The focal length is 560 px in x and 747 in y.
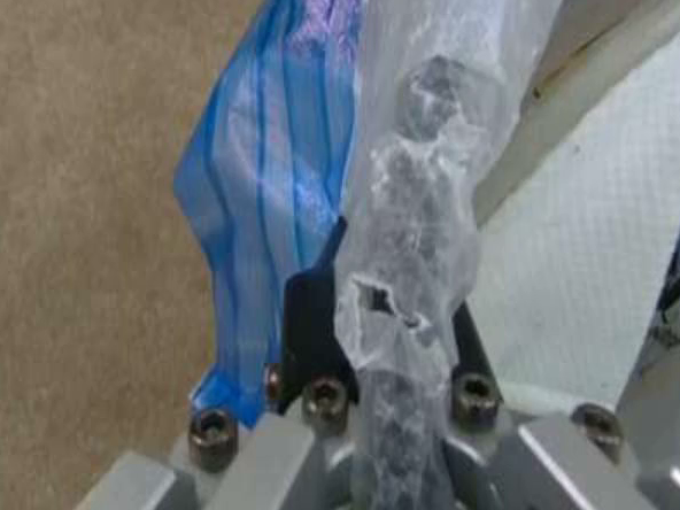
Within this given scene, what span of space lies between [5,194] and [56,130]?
0.179 ft

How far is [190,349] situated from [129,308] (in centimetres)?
4.9

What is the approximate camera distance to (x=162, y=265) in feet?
1.313

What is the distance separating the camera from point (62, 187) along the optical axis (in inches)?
16.06

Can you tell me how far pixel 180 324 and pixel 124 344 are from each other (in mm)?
39

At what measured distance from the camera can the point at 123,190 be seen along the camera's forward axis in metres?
0.416

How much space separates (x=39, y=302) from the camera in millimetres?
375

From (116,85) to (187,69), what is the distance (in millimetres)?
59

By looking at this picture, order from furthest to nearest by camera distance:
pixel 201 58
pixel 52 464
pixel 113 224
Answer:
pixel 201 58 → pixel 113 224 → pixel 52 464

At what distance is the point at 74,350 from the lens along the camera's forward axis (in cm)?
36.8

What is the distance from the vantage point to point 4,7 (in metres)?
0.459

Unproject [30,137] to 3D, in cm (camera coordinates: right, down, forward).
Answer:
(-23.9, -6.8, 41.8)

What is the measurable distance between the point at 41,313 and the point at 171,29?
21.6 cm

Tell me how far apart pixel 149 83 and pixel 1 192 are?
0.130 m

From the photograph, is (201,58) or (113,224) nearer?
(113,224)

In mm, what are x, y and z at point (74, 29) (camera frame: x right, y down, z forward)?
(-226, -144, 463)

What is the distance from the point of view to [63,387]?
1.175ft

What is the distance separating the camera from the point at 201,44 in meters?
0.480

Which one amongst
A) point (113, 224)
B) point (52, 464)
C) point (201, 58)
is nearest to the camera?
point (52, 464)

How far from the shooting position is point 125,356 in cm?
37.3

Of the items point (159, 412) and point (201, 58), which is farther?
point (201, 58)

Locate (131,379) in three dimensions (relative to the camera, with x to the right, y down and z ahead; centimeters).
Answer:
(-14.1, 6.3, 36.9)
